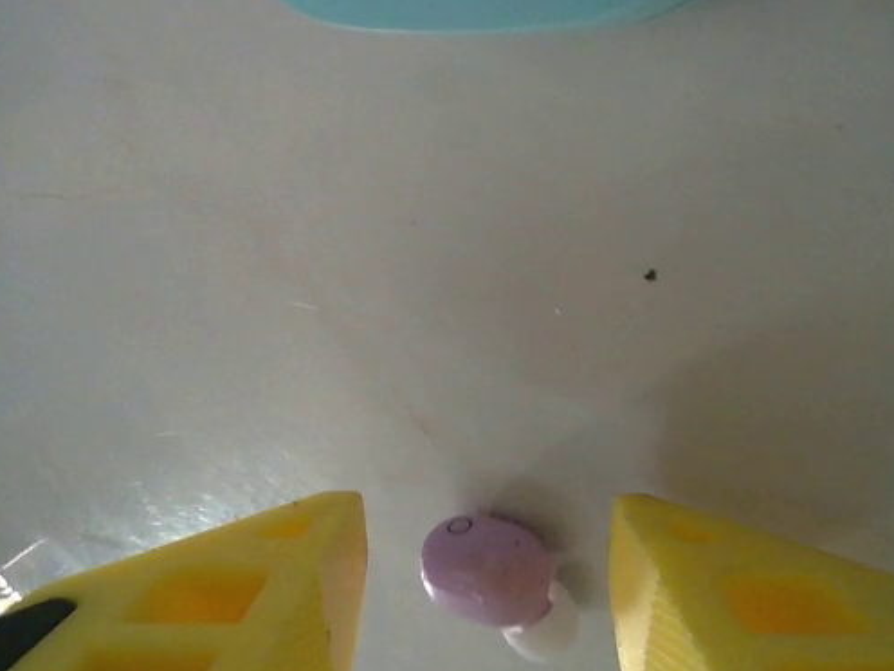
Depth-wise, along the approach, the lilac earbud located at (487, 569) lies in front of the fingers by 7 mm.
